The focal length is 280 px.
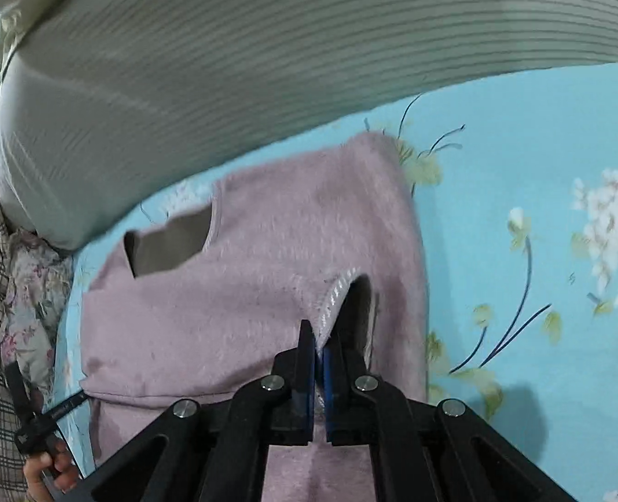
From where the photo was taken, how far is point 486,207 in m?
0.136

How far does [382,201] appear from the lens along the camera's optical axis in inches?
6.15

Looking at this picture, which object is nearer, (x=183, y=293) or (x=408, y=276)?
(x=408, y=276)

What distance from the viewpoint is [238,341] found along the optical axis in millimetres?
179

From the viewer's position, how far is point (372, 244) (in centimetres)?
15.4

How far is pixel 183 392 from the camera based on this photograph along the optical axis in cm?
18.5

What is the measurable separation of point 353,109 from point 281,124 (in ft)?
0.225

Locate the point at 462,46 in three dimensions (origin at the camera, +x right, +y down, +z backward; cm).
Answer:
(12.1, -16.6, -15.8)

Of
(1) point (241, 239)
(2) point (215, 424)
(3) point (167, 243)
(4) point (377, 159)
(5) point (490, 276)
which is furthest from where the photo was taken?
(3) point (167, 243)

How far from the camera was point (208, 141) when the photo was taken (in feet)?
0.868

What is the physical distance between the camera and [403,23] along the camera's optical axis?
154 millimetres

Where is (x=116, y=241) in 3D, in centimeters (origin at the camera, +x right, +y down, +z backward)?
(-29.1, -1.7, -35.7)

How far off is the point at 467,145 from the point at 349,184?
0.085 meters

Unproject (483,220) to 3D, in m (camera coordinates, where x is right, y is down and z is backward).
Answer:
(0.096, -0.018, -0.135)

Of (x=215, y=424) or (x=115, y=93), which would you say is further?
(x=115, y=93)

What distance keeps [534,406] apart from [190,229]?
11.87 inches

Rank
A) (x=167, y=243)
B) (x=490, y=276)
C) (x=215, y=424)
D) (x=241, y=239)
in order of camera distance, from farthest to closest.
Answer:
(x=167, y=243), (x=241, y=239), (x=490, y=276), (x=215, y=424)

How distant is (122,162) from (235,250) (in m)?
0.221

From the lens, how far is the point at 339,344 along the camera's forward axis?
0.103 m

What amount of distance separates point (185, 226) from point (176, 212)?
33 mm

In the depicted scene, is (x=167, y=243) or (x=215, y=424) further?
(x=167, y=243)

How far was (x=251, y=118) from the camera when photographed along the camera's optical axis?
242 mm

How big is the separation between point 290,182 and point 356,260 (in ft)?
0.295
